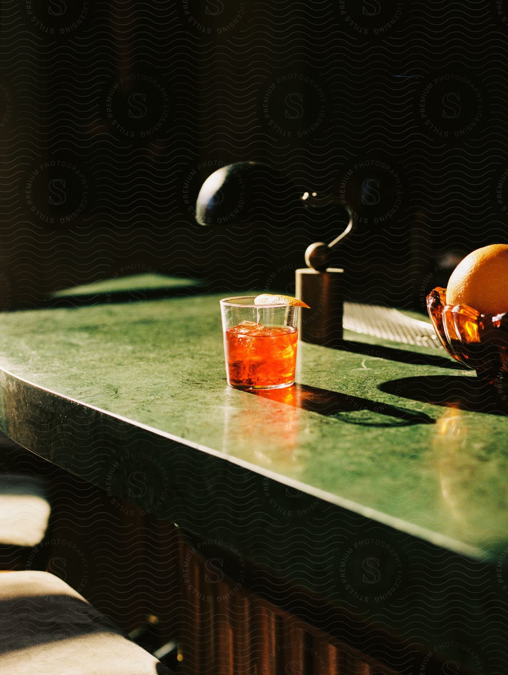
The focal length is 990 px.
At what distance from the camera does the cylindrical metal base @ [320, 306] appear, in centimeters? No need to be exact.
About 118 centimeters.
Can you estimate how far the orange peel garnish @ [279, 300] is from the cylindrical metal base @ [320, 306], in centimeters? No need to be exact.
About 17 centimeters.
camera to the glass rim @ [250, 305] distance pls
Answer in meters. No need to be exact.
About 1.00 meters.
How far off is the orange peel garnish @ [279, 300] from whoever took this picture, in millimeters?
About 1026 millimeters.
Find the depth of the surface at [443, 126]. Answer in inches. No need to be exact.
About 55 inches.
